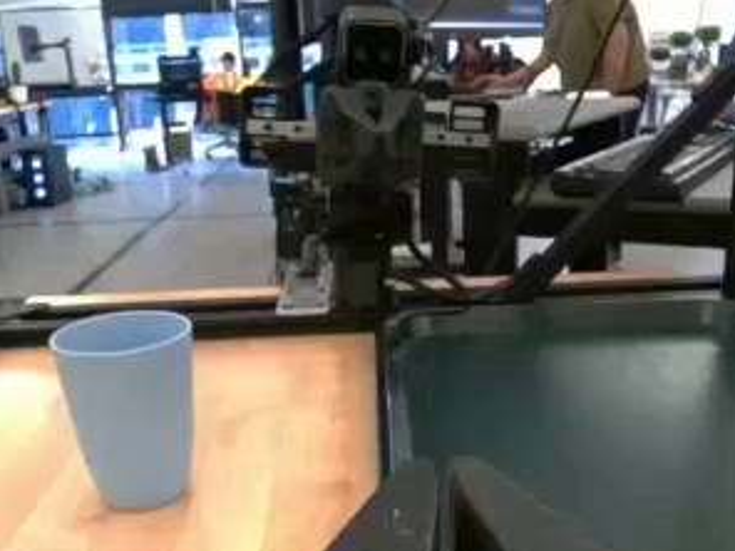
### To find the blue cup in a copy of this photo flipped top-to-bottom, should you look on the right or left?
Left.

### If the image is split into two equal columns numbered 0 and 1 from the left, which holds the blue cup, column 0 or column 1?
Column 0.

